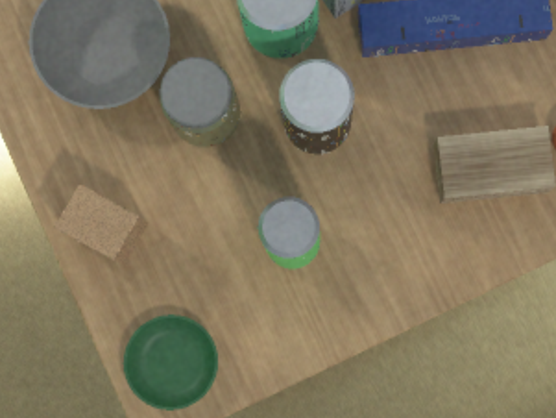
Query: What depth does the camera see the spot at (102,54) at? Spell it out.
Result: one hundred seventeen centimetres
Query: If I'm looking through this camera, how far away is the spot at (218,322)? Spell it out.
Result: one hundred fourteen centimetres
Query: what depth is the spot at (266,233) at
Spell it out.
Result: one hundred two centimetres
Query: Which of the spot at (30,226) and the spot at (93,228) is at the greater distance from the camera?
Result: the spot at (30,226)
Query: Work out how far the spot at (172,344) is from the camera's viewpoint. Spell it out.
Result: one hundred fourteen centimetres
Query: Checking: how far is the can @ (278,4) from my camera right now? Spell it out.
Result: one hundred six centimetres
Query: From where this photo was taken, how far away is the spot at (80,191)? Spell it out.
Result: one hundred ten centimetres
